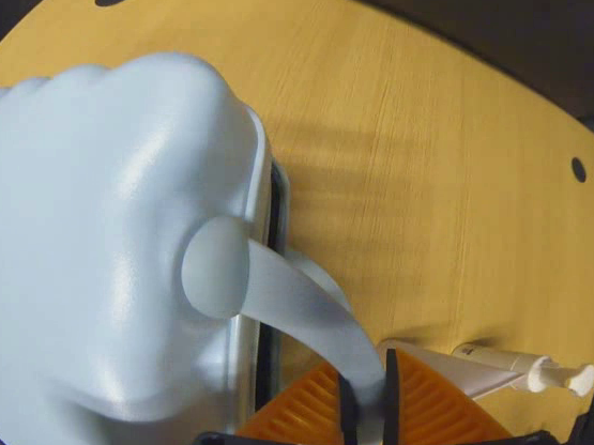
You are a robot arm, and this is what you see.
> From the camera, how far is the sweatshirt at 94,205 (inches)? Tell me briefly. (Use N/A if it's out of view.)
N/A
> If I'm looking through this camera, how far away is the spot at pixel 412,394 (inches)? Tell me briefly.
3.9 inches.
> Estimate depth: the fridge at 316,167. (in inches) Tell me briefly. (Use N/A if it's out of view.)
N/A
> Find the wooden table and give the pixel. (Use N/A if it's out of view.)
432,177
